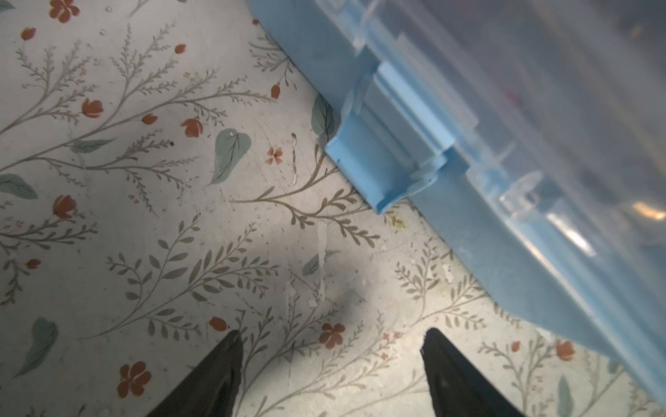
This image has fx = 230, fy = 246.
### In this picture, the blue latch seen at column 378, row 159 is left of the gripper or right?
Right for the blue latch seen at column 378, row 159.

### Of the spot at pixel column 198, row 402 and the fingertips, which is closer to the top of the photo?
The fingertips are nearer the top of the photo than the spot at pixel column 198, row 402.

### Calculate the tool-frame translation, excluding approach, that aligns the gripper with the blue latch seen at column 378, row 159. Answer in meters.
It's 0.024 meters right and 0.056 meters up.

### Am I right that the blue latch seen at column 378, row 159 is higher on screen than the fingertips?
Yes.

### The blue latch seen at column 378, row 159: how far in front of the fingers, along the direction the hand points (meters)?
Estimated 0.052 meters.

